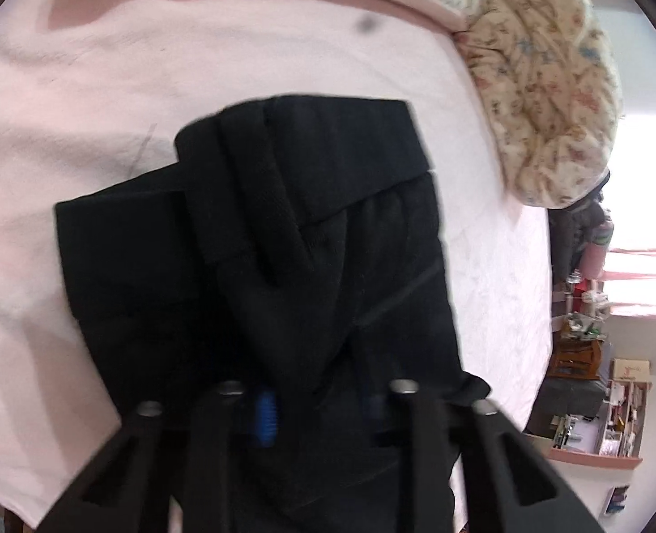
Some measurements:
> What's the camera's distance to the black pants near (275, 253), in mm?
About 78 mm
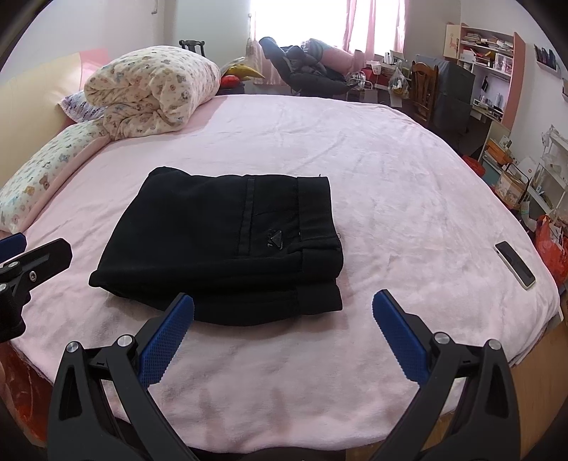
> What's the camera's distance to the pants near (227, 245), in mm?
About 213 mm
